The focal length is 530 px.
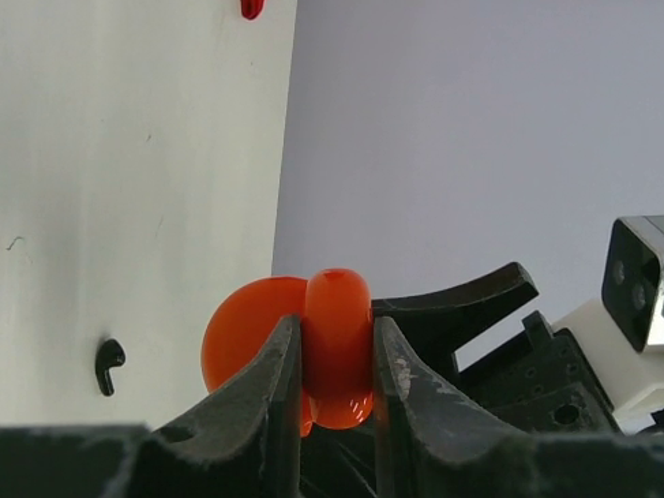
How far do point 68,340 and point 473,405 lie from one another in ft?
0.748

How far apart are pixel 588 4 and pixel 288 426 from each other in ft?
2.535

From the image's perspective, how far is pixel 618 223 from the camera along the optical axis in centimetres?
20.3

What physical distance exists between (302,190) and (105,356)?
1.663 feet

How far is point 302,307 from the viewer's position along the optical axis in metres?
0.162

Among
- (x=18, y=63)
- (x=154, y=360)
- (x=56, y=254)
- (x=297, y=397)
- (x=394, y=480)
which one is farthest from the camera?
(x=154, y=360)

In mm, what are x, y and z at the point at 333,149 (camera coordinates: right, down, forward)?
(2, -140, 755)

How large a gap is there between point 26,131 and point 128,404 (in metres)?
0.185

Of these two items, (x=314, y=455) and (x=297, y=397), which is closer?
(x=297, y=397)

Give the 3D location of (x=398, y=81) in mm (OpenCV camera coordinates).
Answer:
(92, -231, 734)

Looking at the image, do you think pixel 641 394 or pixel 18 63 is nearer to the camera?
pixel 641 394

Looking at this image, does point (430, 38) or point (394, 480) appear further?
point (430, 38)

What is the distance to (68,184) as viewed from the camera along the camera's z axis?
0.243 meters

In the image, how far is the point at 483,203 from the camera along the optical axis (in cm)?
73.8

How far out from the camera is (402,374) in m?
0.099

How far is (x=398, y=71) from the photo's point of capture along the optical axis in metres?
0.733

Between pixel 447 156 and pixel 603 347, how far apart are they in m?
0.563

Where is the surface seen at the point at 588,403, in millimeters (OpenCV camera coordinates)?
(84, 50, 169)

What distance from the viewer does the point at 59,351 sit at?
0.820ft

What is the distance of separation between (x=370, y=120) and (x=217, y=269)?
0.366 m

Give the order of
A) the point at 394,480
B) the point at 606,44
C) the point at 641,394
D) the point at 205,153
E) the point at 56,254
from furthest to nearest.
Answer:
the point at 606,44
the point at 205,153
the point at 56,254
the point at 641,394
the point at 394,480

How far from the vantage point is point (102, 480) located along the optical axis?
35 millimetres

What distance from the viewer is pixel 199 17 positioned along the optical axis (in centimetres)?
37.1
